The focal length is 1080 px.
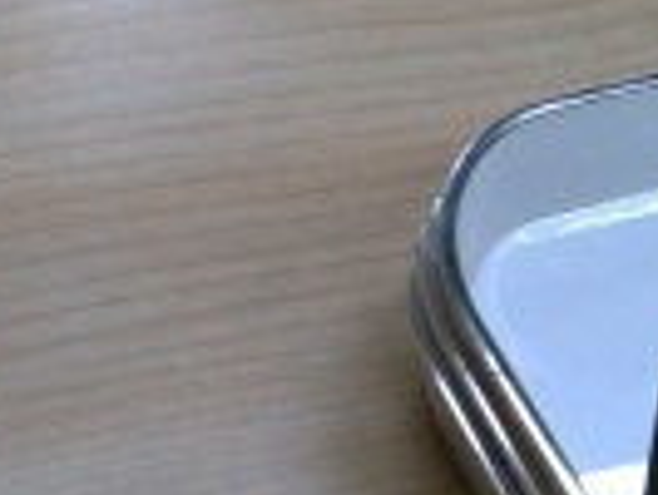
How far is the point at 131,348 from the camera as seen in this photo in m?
0.154

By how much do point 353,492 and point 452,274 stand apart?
0.033 m

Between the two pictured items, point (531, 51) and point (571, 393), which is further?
point (531, 51)

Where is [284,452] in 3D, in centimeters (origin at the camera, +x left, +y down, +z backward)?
(0.6, 2.9, -15.0)

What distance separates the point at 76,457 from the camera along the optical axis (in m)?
0.141

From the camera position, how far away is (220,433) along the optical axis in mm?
149

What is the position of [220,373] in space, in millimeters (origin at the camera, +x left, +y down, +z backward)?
(16, 18, -155)

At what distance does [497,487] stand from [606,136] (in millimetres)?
58

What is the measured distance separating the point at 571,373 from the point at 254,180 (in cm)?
5.8

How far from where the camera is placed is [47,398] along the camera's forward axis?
146 mm

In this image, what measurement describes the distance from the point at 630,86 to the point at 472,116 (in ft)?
0.129

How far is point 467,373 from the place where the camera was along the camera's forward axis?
137mm

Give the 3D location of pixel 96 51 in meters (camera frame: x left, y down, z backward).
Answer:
(0.041, -0.035, -0.190)

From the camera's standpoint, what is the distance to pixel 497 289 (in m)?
0.164

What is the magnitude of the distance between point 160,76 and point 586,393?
0.088m

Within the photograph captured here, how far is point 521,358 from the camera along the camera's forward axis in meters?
0.159

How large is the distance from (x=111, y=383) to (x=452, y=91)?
88 mm

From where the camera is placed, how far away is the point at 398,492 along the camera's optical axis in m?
0.150

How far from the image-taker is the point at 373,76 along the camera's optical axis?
0.660 ft
